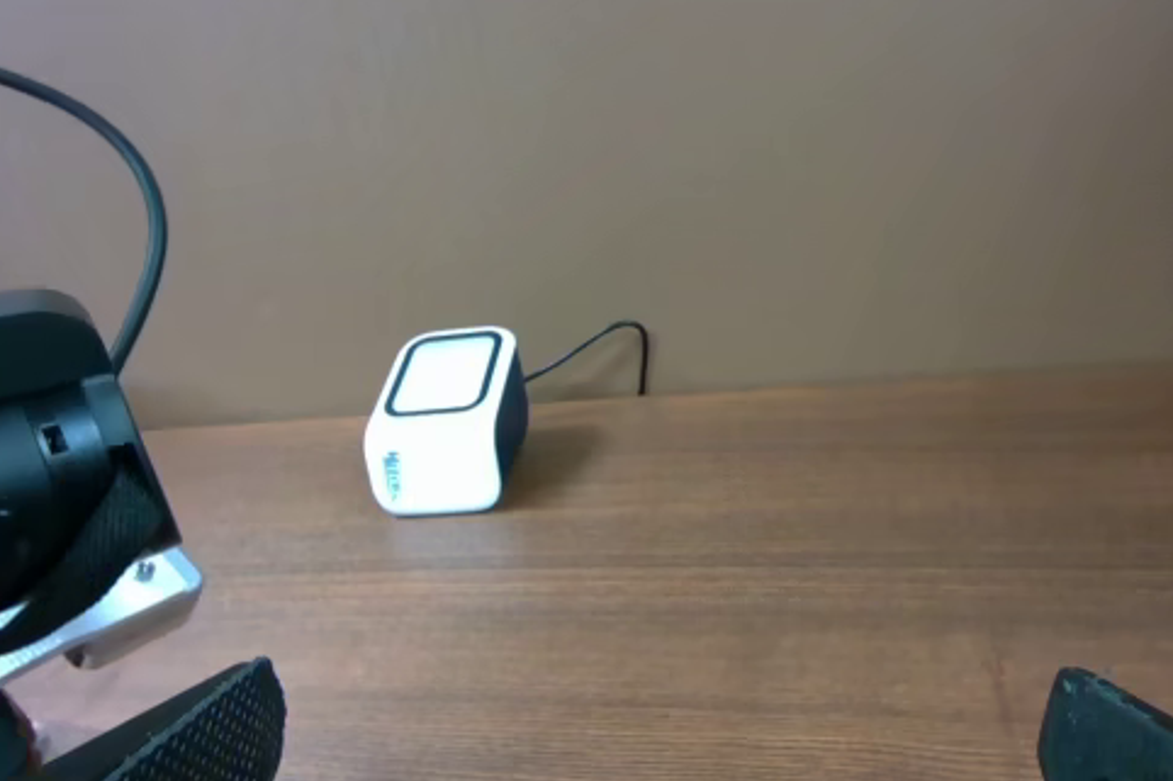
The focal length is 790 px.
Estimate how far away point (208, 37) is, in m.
0.574
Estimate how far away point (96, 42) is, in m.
0.588
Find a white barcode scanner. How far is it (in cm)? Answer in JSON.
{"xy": [451, 417], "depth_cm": 50.4}
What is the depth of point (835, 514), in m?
0.457
